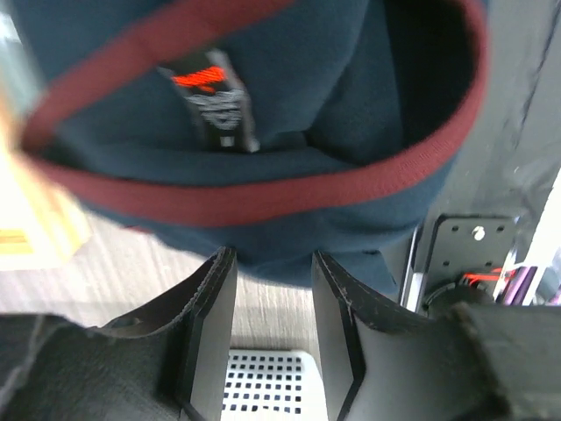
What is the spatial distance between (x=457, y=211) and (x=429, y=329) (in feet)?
0.996

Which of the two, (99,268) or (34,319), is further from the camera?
(99,268)

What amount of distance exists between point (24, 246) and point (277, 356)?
0.924 feet

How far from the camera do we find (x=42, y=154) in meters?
0.185

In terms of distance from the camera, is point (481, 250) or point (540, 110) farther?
point (481, 250)

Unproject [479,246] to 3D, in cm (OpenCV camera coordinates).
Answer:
(18.9, 3.3, 32.5)

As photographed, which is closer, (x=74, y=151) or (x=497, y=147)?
(x=74, y=151)

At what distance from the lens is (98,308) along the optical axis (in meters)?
0.403

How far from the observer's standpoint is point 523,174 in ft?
0.937

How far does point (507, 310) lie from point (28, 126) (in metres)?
0.221

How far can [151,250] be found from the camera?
1.162 feet

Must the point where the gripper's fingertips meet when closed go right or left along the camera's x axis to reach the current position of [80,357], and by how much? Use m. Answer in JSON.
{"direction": "left", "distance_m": 0.018}

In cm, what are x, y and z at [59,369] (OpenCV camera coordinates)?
(-2.2, 1.5, 3.4)

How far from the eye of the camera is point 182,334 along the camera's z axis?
64 millimetres

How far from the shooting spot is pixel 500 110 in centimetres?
26.2

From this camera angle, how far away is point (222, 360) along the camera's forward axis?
10.9 centimetres

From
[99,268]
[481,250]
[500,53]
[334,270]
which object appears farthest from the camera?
[99,268]

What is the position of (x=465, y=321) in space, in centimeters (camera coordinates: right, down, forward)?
(1.8, 1.1, 3.4)

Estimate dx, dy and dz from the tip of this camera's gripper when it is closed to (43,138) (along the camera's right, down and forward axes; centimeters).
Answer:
(-12.3, -5.8, 3.1)

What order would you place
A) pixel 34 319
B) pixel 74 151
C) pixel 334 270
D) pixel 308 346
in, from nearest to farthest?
pixel 34 319
pixel 334 270
pixel 74 151
pixel 308 346

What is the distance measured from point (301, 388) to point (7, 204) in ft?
1.113

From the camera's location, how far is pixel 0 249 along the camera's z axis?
314 millimetres

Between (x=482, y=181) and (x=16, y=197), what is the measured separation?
0.387m

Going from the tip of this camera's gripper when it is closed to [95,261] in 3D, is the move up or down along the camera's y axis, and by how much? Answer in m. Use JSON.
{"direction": "down", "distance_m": 0.035}

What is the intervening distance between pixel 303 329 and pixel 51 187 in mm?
297

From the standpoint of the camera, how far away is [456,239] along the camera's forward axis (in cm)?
32.3

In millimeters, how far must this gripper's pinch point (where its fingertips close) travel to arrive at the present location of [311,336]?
288
